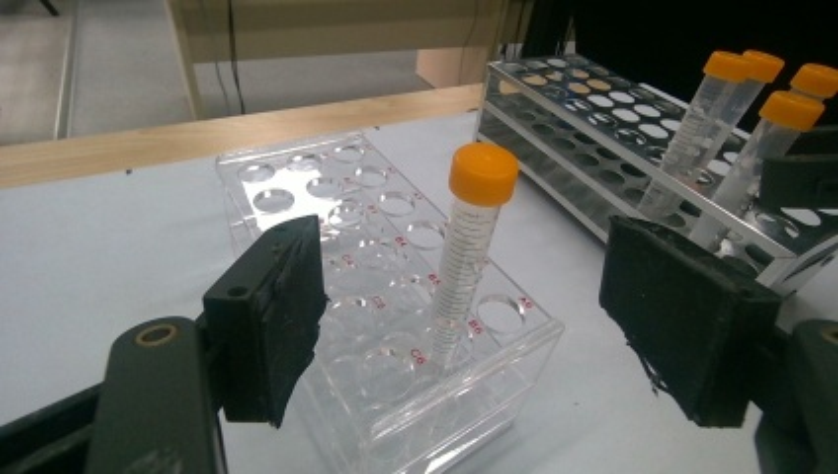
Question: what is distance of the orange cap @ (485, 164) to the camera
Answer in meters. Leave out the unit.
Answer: 0.131

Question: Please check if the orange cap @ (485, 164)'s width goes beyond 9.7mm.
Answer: yes

